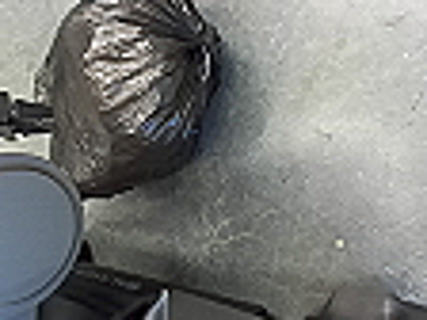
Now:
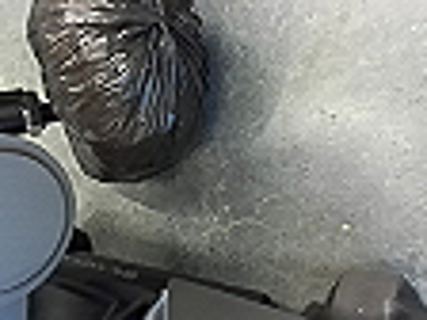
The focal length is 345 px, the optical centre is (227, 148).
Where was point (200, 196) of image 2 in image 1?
[200, 209]
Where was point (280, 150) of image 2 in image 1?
[278, 167]
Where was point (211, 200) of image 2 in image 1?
[211, 214]
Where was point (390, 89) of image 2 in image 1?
[383, 112]
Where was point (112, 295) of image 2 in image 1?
[114, 306]
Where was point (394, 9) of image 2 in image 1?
[387, 38]
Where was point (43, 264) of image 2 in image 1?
[52, 277]
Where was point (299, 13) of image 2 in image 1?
[298, 37]
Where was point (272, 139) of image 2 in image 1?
[271, 156]
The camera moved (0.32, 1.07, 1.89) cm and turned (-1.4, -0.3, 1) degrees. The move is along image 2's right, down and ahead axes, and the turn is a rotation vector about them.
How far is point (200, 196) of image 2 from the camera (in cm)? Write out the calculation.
In image 1: (200, 209)
Lens distortion: small
With the camera's turn undone = (200, 209) rotated by (1.4, 0.3, -1) degrees = (203, 201)
Shift in y = 201 - 196 = 5 px, too small to triangulate
Estimated depth ≈ 52.8 cm
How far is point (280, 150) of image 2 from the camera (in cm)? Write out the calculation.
In image 1: (278, 167)
Lens distortion: small
With the camera's turn undone = (278, 167) rotated by (1.4, 0.3, -1) degrees = (280, 158)
Shift in y = 158 - 150 = 8 px, too small to triangulate
Estimated depth ≈ 45.2 cm
